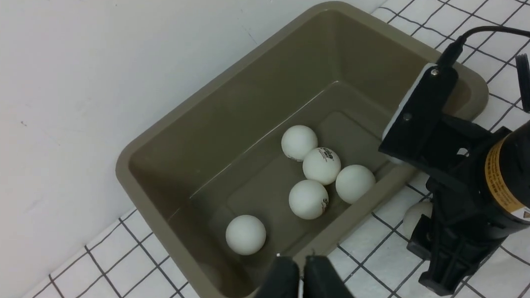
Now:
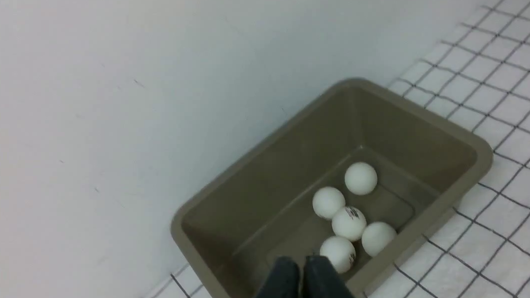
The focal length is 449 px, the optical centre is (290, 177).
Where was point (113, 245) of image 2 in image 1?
[48, 183]
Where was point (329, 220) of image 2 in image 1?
[299, 161]
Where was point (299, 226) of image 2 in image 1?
[265, 168]
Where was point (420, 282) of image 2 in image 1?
[396, 229]
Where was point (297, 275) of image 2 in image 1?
on the gripper
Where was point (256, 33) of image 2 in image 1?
out of view
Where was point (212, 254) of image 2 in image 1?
[166, 196]
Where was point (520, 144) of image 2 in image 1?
[510, 81]
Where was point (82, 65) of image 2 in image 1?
out of view
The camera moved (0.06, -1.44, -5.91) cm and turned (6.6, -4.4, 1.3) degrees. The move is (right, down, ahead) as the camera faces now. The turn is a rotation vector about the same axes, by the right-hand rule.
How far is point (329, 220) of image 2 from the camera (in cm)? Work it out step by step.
Match in image 1: (299, 161)
Lens distortion: small
With the camera's turn undone = (299, 161) rotated by (-6.6, 4.4, -1.3) degrees = (334, 212)
Parallax in y = 212 - 220 = -8 px, too small to triangulate
Depth ~ 55.5 cm
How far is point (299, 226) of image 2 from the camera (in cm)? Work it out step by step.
Match in image 1: (265, 168)
Lens distortion: small
With the camera's turn undone = (265, 168) rotated by (-6.6, 4.4, -1.3) degrees = (300, 220)
Parallax in y = 220 - 226 = -6 px, too small to triangulate
Depth ~ 56.4 cm
